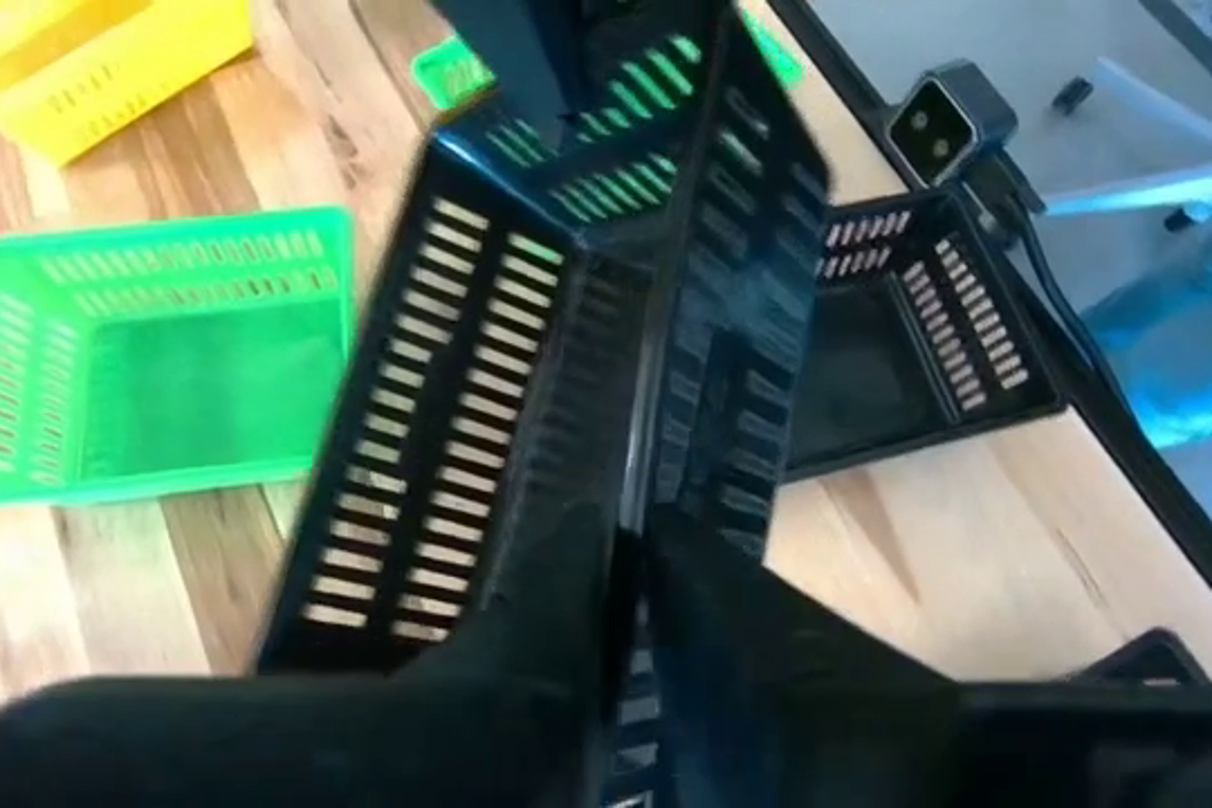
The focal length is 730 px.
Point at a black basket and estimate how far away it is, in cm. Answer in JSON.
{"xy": [925, 373], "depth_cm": 35.3}
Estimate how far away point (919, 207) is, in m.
0.315
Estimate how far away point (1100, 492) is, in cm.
33.8
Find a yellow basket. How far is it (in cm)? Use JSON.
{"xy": [106, 81], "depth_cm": 35.9}
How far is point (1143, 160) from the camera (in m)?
1.543
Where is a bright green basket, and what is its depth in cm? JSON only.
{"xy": [155, 335], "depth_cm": 34.9}
